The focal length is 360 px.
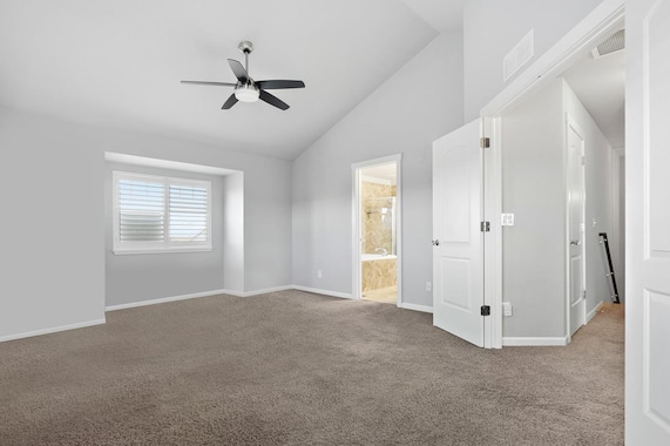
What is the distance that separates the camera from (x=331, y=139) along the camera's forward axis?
621cm

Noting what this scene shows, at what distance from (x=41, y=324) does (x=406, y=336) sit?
3916 mm

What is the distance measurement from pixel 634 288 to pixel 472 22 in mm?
3013

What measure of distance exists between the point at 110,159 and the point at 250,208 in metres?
2.16

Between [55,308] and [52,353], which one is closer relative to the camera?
[52,353]

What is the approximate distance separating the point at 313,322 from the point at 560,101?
11.1ft

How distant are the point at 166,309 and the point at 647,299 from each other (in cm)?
518

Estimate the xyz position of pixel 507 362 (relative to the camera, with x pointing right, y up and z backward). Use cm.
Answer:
(137, -111, -289)

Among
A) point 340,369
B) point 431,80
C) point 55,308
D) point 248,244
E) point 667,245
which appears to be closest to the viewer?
point 667,245

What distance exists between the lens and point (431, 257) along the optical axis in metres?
4.82

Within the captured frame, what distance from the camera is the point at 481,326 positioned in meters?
3.28

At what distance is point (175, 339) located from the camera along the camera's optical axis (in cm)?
361

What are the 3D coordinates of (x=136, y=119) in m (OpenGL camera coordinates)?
(-2.51, 1.31, -4.57)

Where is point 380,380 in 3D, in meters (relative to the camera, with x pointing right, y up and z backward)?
(0.32, -1.11, -2.54)

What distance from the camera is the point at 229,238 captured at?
644cm

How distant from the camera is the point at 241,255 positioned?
6138mm

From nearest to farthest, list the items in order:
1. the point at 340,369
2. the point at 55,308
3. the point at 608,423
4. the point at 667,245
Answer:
the point at 667,245 → the point at 608,423 → the point at 340,369 → the point at 55,308

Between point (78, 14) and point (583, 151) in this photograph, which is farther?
point (583, 151)

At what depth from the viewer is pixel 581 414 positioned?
6.79ft

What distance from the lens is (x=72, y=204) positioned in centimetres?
416

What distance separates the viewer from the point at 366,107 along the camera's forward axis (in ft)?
18.7

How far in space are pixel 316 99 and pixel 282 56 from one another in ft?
3.50

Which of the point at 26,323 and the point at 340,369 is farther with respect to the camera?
the point at 26,323
